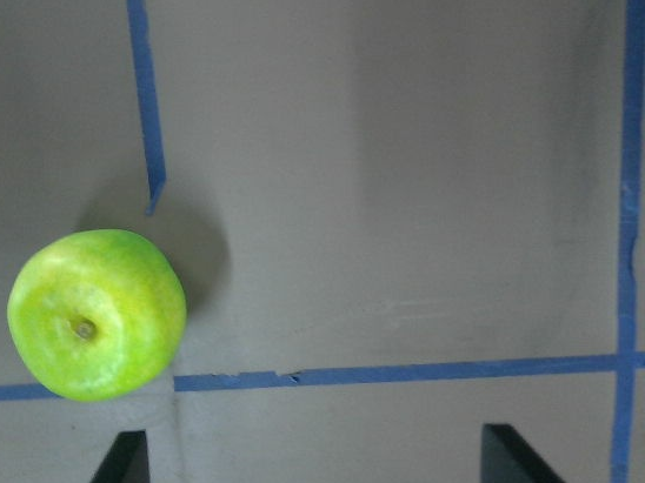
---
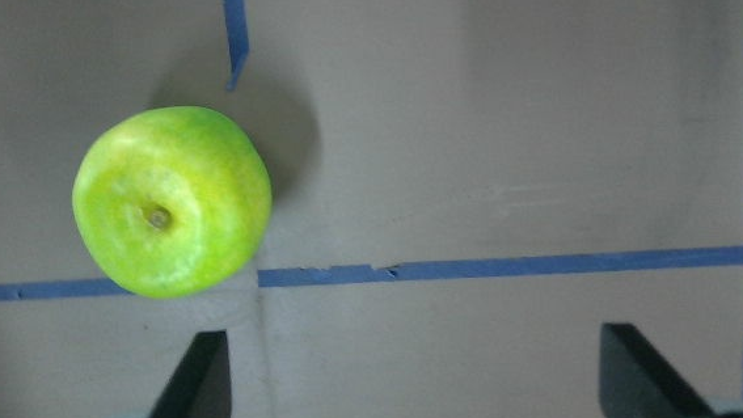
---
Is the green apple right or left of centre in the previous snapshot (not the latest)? Left
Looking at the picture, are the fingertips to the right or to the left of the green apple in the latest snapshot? Right
